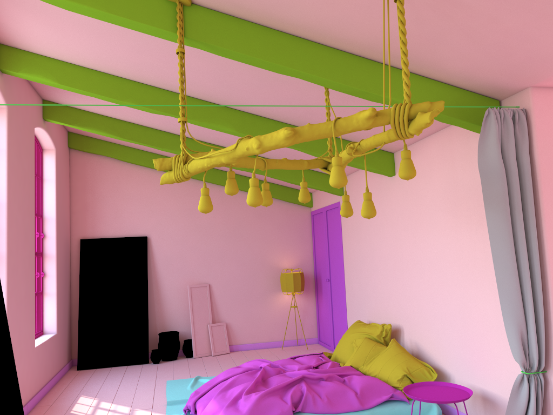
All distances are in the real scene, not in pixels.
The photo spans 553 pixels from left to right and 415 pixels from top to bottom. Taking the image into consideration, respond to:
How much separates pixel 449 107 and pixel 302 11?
1.46 meters

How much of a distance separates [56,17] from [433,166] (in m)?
3.91

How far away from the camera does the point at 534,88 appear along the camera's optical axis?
12.2ft

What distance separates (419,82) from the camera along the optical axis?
3875mm

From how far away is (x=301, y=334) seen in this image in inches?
364

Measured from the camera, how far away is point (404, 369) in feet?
16.5

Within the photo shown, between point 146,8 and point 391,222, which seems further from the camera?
point 391,222

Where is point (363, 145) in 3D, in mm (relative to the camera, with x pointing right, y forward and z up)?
(556, 3074, 432)

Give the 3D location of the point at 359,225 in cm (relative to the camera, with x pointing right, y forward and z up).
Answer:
(124, 711, -19)

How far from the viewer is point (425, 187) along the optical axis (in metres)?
5.26

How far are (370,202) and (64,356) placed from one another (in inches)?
262

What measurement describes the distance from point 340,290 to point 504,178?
472 centimetres

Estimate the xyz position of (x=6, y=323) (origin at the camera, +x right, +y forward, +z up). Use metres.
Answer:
(-2.28, 4.04, -0.93)

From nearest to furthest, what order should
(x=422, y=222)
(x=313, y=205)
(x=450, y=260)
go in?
(x=450, y=260) < (x=422, y=222) < (x=313, y=205)

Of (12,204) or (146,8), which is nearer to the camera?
(146,8)

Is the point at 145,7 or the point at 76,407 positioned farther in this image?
the point at 76,407

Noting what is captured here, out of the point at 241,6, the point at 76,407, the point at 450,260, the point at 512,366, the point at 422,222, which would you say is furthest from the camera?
the point at 76,407

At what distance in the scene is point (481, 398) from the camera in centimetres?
440

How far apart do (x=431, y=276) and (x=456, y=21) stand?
2895 mm

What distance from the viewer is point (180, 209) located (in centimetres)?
898

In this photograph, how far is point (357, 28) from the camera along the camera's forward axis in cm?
341

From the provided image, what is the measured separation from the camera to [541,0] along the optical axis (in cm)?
274

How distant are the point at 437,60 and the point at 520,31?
0.66m
